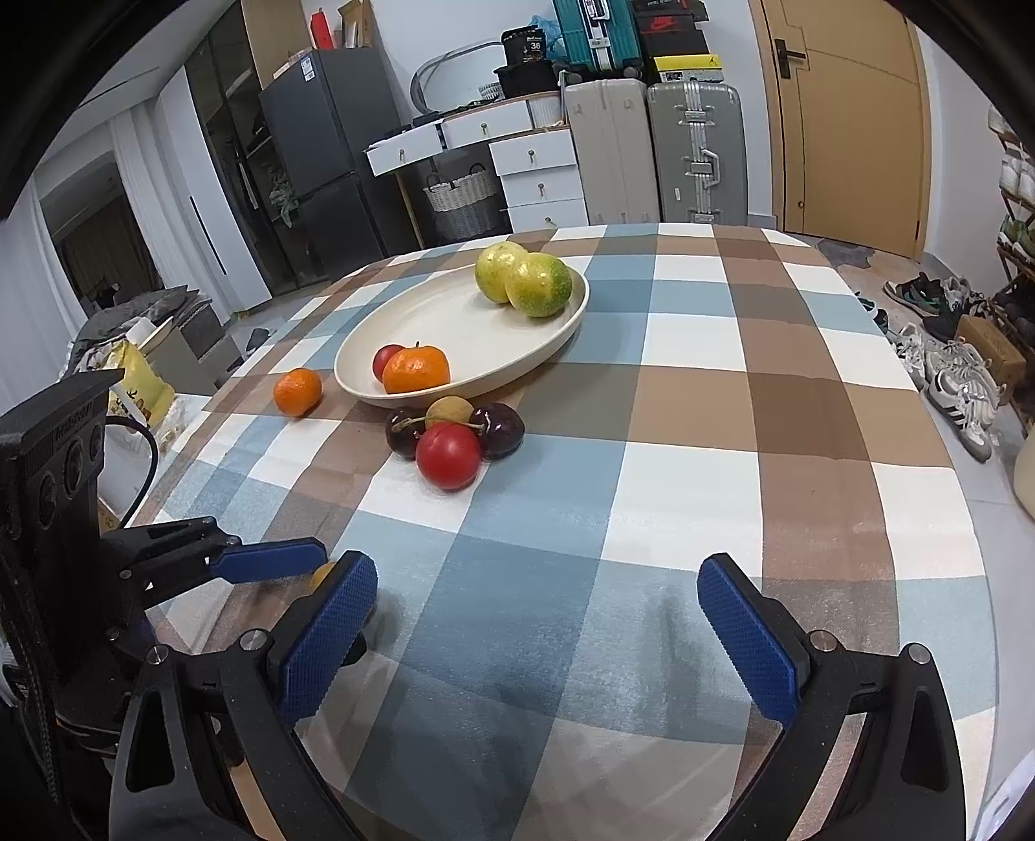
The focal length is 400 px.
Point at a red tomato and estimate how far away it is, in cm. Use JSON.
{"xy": [447, 451], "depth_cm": 19.6}
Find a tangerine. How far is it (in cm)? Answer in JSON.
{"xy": [296, 393], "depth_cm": 28.4}
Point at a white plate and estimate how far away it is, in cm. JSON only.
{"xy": [490, 343], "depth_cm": 30.8}
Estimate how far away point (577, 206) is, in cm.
161.0
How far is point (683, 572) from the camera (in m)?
0.153
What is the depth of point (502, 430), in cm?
20.9
